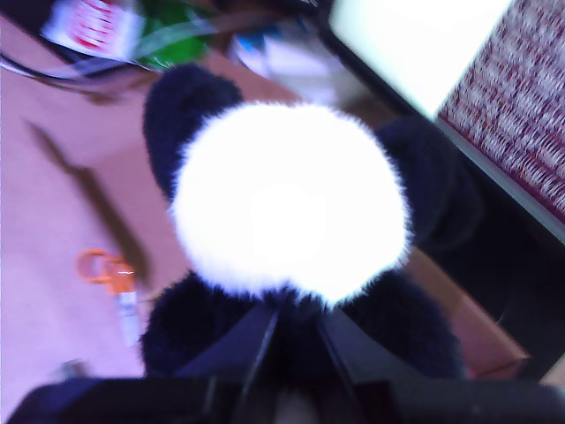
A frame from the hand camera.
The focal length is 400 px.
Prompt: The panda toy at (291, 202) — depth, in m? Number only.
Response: 0.100

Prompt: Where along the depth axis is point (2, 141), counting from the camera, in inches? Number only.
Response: 16.5

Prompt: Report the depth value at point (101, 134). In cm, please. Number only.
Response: 43.9

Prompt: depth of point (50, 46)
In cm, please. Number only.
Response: 48.8

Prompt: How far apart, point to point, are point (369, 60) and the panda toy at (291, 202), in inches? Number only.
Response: 12.2

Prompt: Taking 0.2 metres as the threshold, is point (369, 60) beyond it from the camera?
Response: Yes

